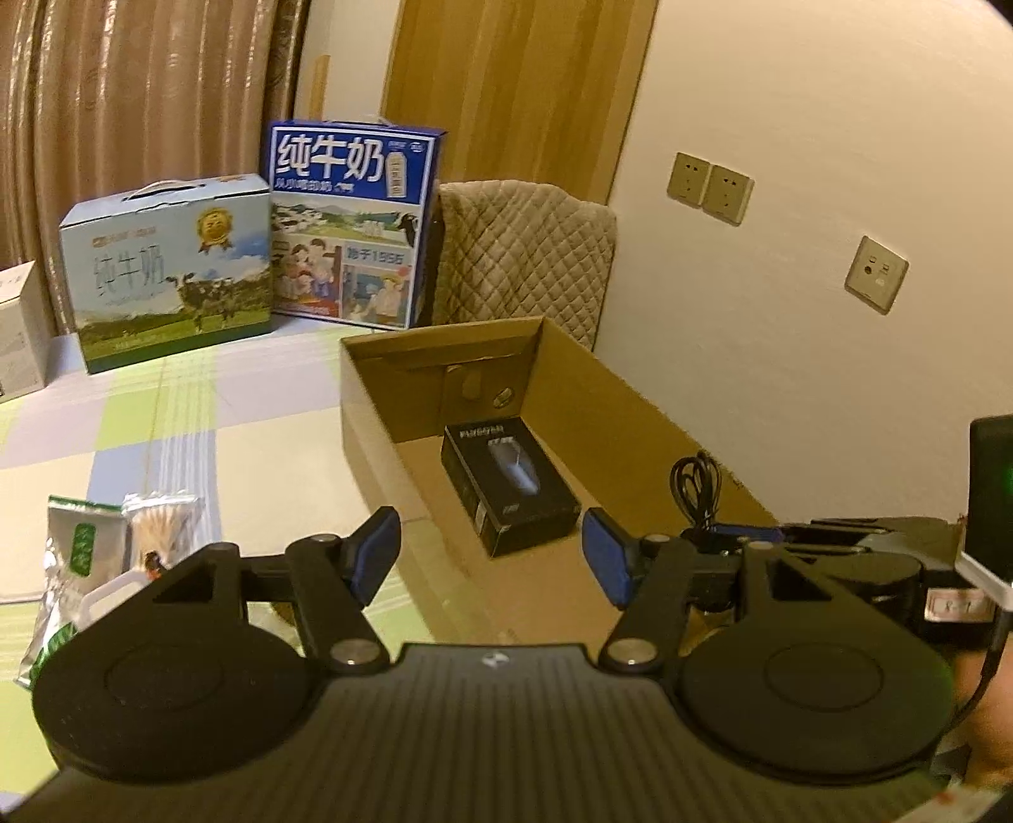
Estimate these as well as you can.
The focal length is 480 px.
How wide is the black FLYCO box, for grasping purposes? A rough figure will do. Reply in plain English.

The black FLYCO box: about 86 millimetres.

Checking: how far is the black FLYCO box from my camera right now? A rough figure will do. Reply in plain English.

About 390 millimetres from the camera.

